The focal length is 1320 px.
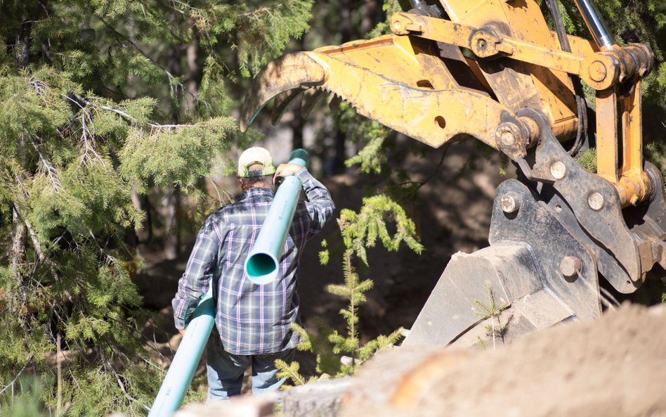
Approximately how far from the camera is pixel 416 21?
8523mm

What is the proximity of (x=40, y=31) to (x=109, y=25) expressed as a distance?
3.04ft

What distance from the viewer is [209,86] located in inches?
459

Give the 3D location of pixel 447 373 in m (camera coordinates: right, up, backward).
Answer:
(0.37, -0.53, -4.25)

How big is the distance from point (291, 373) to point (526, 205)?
1.80 meters

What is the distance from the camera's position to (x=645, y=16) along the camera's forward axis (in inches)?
427

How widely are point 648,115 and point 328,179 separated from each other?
8496mm

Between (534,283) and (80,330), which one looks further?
(80,330)

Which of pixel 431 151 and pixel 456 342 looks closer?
pixel 456 342

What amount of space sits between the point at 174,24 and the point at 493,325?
15.4 feet

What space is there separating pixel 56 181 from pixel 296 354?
19.2ft

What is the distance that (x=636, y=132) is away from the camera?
8.03 metres

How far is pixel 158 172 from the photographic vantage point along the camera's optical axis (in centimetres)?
844

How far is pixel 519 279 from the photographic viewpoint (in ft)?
25.5

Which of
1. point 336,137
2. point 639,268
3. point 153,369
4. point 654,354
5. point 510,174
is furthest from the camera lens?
point 336,137

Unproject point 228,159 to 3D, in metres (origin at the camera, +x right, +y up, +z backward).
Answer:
(-0.83, 0.39, -10.52)

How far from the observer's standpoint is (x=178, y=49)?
19375 millimetres

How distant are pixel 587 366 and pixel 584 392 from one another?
288 millimetres

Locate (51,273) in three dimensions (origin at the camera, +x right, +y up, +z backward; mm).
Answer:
(-2049, -471, -9617)

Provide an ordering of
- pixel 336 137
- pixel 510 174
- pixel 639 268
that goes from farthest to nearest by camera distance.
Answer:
pixel 336 137 > pixel 510 174 > pixel 639 268

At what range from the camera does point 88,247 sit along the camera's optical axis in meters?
9.91

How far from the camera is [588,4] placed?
8148mm
